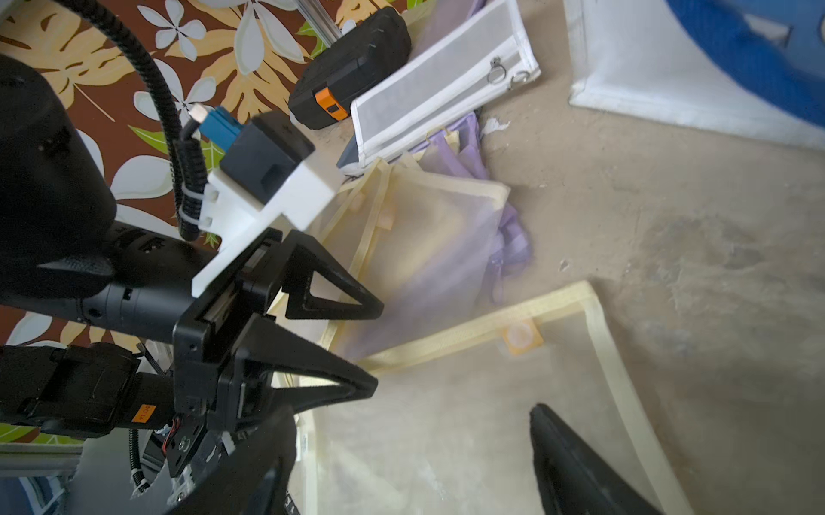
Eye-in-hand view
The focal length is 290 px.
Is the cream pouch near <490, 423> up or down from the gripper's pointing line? down
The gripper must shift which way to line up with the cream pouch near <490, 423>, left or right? right
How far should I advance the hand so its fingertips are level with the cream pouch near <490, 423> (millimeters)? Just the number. 59
